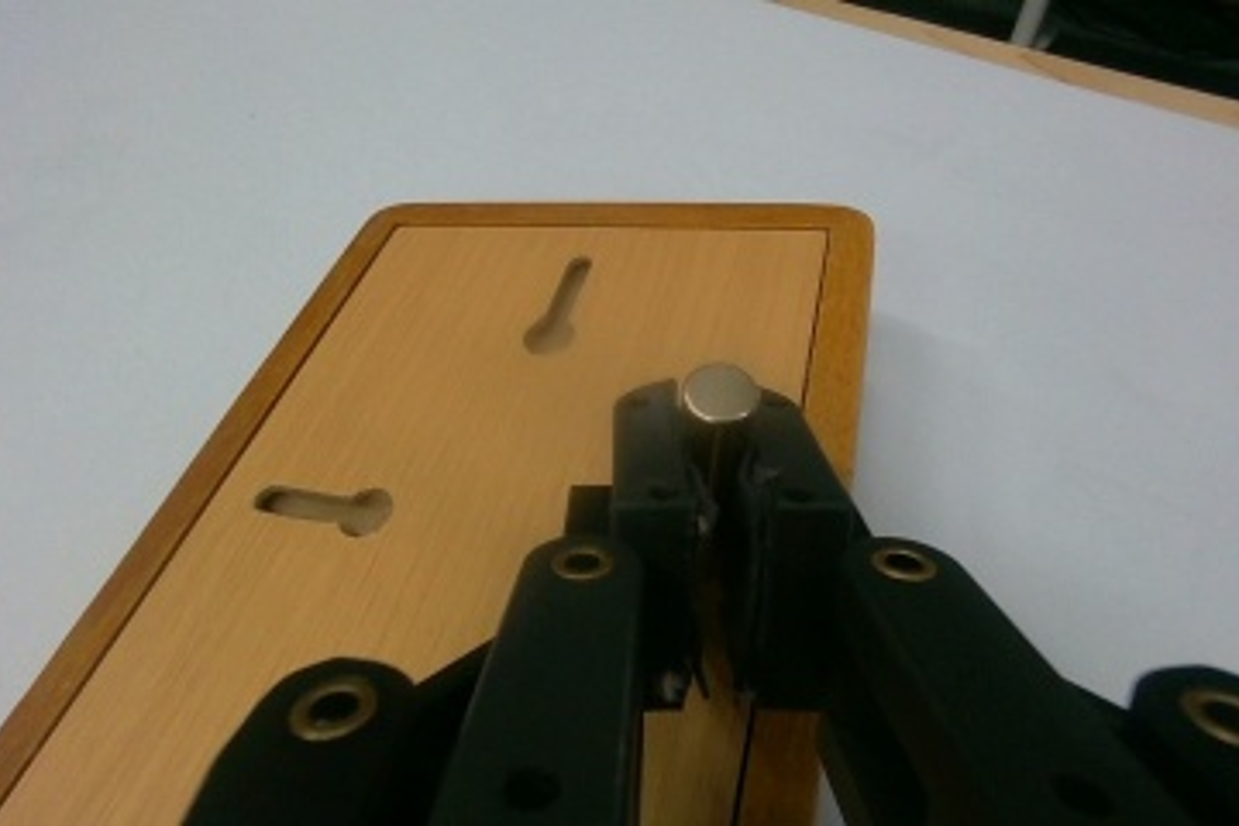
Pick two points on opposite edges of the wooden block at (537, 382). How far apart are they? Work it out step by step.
Physical size ≈ 15.9 cm
Endpoints: (79, 620), (859, 216)
Size in pixels = √((859 − 79)² + (620 − 216)²) = 878 px
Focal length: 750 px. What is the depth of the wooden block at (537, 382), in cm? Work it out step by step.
Depth = focal length × physical size ÷ size in pixels = 750 × 15.9 ÷ 878 = 13.6 cm
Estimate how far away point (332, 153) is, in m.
0.24
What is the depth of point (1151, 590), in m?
0.14
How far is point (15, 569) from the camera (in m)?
0.15
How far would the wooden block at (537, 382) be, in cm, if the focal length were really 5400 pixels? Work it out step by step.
Depth = focal length × physical size ÷ size in pixels = 5400 × 15.9 ÷ 878 = 97.8 cm
